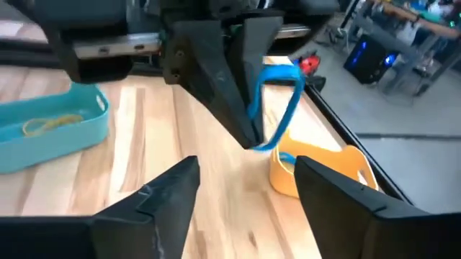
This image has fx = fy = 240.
Give the distance from the end effector fingertips to the orange basket at (346, 161).
Answer: 35 cm
How far is the blue basket at (26, 151) in front of your fingers, counting only the gripper's forward direction?
Answer: 15 cm
can u tell if the blue basket at (26, 151) is left or right of gripper
Answer: Left
